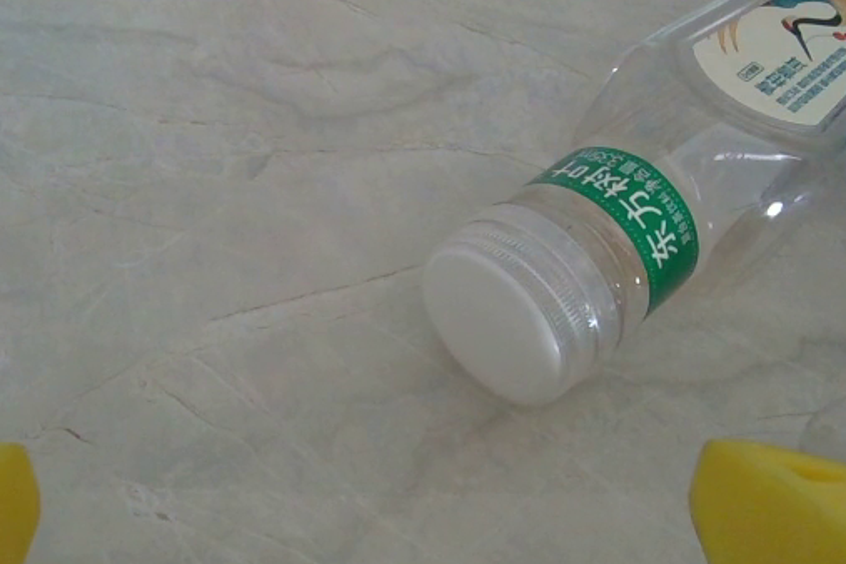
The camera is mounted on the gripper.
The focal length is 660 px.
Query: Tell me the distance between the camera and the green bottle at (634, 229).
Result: around 13.1 cm
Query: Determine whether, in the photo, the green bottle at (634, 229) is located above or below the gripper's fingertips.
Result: above
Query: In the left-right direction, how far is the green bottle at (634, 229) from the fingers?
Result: right 5.5 cm
